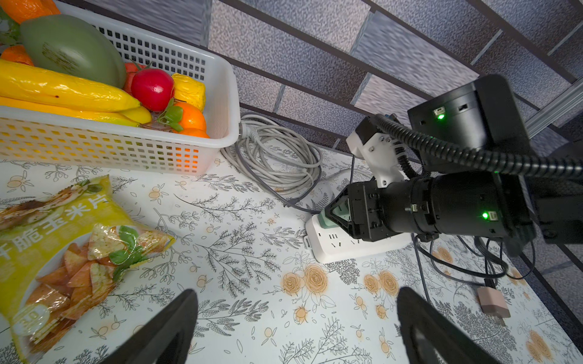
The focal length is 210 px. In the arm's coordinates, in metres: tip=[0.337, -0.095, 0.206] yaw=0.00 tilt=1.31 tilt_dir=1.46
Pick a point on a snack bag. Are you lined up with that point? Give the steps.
Snack bag: pixel (57, 240)
Where the gripper would land if it went straight down: (226, 363)
Gap right in the picture: about -0.179 m
Gap up in the picture: about 0.069 m
Picture right, in the arm's axes = (cos(yaw), sin(yaw)) = (cos(0.00), sin(0.00)) = (1.000, 0.000)
Picture up, in the arm's axes = (-sin(yaw), cos(yaw)) = (0.000, 1.000)
Move = gap right * picture right + gap up * picture up = -0.179 * (1.000, 0.000) + 0.069 * (0.000, 1.000) = (-0.179, 0.069) m
Target = tip + move = (0.337, -0.095) + (-0.179, 0.069) = (0.158, -0.026) m
Distance to move = sqrt((-0.179)^2 + 0.069^2) = 0.192 m
Lined up (within 0.02 m)? 0.192 >= 0.02, so no
